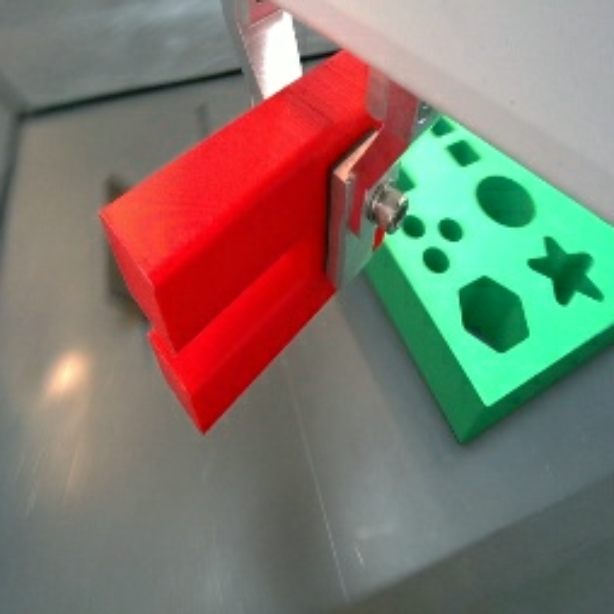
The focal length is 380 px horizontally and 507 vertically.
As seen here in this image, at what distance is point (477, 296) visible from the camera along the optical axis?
0.31 metres

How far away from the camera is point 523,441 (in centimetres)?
28.9

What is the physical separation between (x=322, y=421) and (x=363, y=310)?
0.295 ft

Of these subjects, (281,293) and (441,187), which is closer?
(281,293)

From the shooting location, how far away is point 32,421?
28.8 centimetres

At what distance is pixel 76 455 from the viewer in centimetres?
27.7

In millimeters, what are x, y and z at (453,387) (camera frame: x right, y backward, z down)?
(106, -276, 44)

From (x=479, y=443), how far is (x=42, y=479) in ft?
1.07

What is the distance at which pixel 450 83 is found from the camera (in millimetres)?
67

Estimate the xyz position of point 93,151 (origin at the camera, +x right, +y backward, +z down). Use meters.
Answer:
(-0.255, -0.441, -0.139)

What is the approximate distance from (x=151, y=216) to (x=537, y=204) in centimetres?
34.7

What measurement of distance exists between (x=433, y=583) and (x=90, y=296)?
33.0 centimetres

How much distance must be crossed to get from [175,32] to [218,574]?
49.0 cm

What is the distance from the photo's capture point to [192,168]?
0.350 ft

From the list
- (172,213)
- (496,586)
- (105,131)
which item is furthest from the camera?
(105,131)

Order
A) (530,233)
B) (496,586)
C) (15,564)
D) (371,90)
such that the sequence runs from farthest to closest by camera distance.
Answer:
1. (530,233)
2. (15,564)
3. (496,586)
4. (371,90)

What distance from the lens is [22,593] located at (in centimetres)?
23.6

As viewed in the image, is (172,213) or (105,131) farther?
(105,131)

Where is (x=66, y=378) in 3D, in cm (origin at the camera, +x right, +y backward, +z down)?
(-19.9, -30.6, 4.4)

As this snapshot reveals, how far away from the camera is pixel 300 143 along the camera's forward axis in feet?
0.37

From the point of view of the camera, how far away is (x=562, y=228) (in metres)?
0.32

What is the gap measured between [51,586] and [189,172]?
0.813 feet

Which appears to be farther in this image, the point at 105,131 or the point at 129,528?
the point at 105,131
